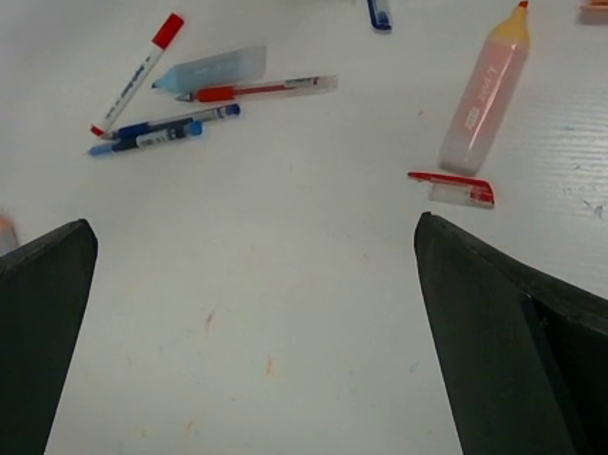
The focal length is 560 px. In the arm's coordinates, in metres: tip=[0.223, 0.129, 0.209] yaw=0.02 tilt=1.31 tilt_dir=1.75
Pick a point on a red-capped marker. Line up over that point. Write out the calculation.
Red-capped marker: pixel (165, 34)
Going straight down, the gripper lands at: (444, 310)
Gap right in the image ≈ -0.195 m
Gap up in the image ≈ 0.233 m
Image right, in the arm's axes = (cos(yaw), sin(yaw)) = (cos(0.02), sin(0.02)) = (1.000, 0.020)
Image up, in the arm's axes = (-sin(yaw), cos(yaw)) = (-0.020, 1.000)
Move = gap right × image right + gap up × image up = -0.195 × (1.000, 0.020) + 0.233 × (-0.020, 1.000) = (-0.200, 0.229) m
Goal = tip + move = (0.223, 0.129) + (-0.200, 0.229) = (0.023, 0.358) m
Distance to move = √((-0.200)² + 0.229²) = 0.304 m
Lined up before the move (within 0.02 m)? 0.304 ≥ 0.02, so no
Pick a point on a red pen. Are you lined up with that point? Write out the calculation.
Red pen: pixel (309, 84)
Going straight down, the gripper lands at: (444, 310)
Gap right in the image ≈ -0.070 m
Gap up in the image ≈ 0.153 m
Image right, in the arm's axes = (cos(yaw), sin(yaw)) = (cos(0.02), sin(0.02)) = (1.000, 0.020)
Image up, in the arm's axes = (-sin(yaw), cos(yaw)) = (-0.020, 1.000)
Move = gap right × image right + gap up × image up = -0.070 × (1.000, 0.020) + 0.153 × (-0.020, 1.000) = (-0.073, 0.152) m
Goal = tip + move = (0.223, 0.129) + (-0.073, 0.152) = (0.150, 0.281) m
Distance to move = √((-0.073)² + 0.152²) = 0.169 m
Lined up (within 0.02 m)? 0.169 ≥ 0.02, so no
